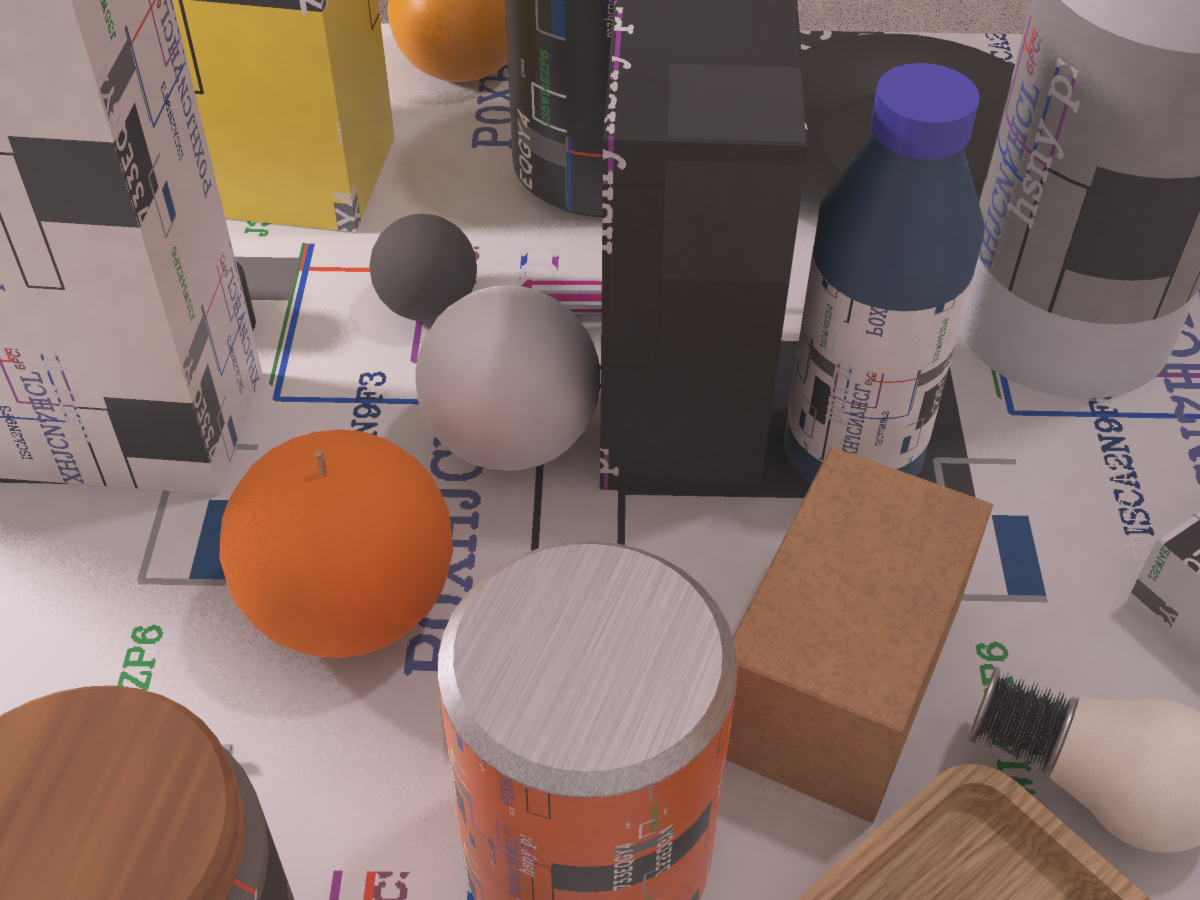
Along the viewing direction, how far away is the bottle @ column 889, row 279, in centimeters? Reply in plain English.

Measured from the camera, the bottle @ column 889, row 279 is 44.8 centimetres away.

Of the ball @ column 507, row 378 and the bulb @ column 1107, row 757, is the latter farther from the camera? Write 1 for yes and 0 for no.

0

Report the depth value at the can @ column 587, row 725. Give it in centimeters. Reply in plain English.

In camera coordinates, the can @ column 587, row 725 has a depth of 33.9 centimetres.

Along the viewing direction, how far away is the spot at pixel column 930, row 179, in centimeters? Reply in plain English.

The scene depth at the spot at pixel column 930, row 179 is 43.2 centimetres.

